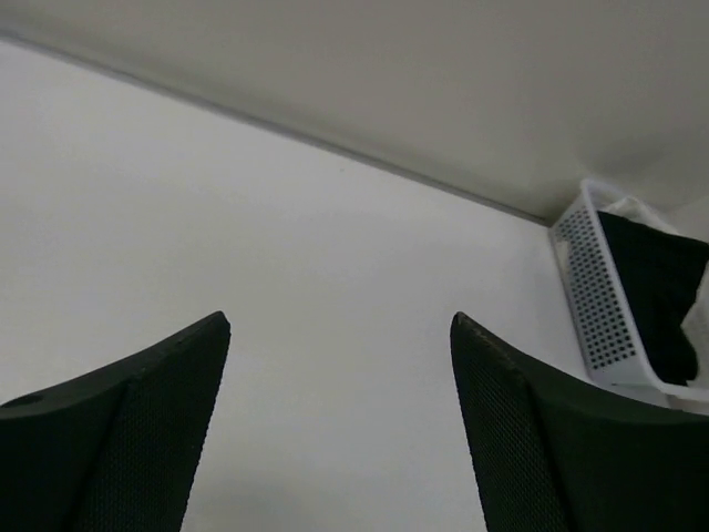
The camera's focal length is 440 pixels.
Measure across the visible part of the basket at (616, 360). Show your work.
Actual size ≈ 31.2 cm
Edges: (568, 208), (664, 394)
Size in the image = √((664 − 568)² + (394 − 208)²) = 209 px
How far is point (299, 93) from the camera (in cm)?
52.8
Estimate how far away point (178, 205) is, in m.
0.441
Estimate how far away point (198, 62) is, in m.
0.485
